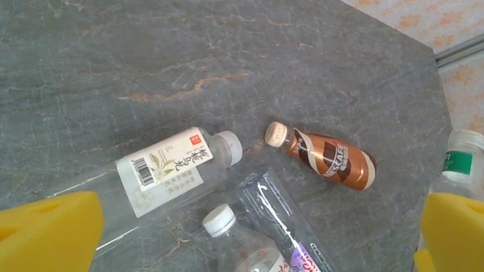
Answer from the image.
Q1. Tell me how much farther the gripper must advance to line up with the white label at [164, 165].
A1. 17.3cm

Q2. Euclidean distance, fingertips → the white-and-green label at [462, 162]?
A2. 38.9cm

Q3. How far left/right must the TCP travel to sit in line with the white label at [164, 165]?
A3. Left by 9.3cm

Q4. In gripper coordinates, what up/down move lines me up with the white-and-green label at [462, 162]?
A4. Down by 17.8cm

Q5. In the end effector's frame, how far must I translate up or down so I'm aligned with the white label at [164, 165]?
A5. Down by 12.8cm

